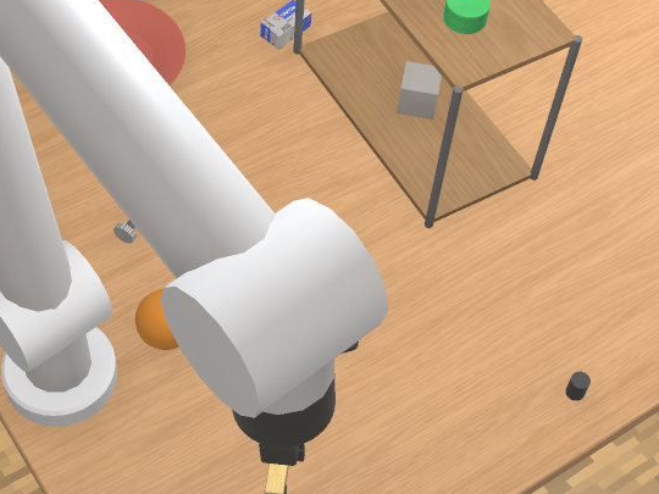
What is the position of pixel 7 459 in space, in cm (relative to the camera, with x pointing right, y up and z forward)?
(-55.9, -36.9, 217.2)

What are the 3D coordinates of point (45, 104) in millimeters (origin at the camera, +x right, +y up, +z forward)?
(-186, 93, 822)

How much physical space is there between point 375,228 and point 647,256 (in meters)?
0.34

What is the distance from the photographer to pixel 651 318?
1544 mm

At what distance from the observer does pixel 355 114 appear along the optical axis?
1.69m

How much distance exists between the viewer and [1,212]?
3.793 feet

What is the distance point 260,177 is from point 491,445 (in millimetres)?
463

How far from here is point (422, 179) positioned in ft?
5.36

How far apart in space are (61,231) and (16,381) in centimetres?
23.6

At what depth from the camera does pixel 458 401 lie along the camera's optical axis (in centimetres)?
146.3

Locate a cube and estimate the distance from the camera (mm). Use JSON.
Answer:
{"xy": [419, 90], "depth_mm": 1655}

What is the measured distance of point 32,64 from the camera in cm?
81.6

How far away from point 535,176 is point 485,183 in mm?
68

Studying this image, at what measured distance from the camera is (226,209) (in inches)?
30.71

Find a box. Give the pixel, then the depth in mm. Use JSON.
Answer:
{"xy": [282, 25], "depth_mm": 1750}

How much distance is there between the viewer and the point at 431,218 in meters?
1.58
